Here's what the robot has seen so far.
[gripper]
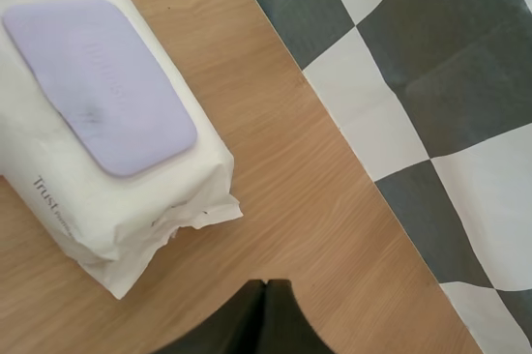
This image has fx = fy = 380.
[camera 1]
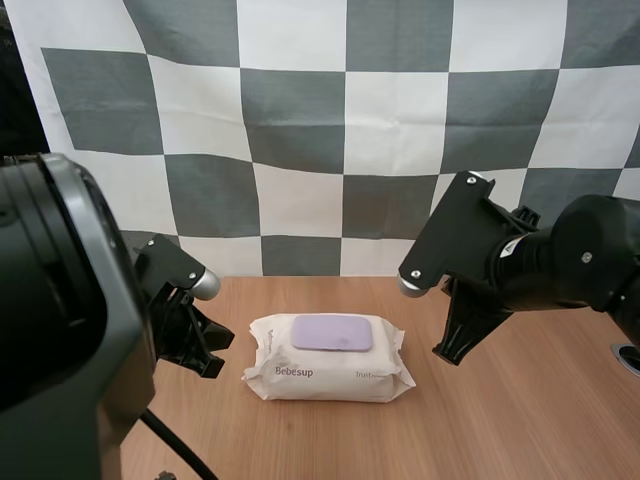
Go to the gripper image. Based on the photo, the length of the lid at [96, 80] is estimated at 10.9cm.
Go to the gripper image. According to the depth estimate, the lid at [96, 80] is 21.4cm from the camera.
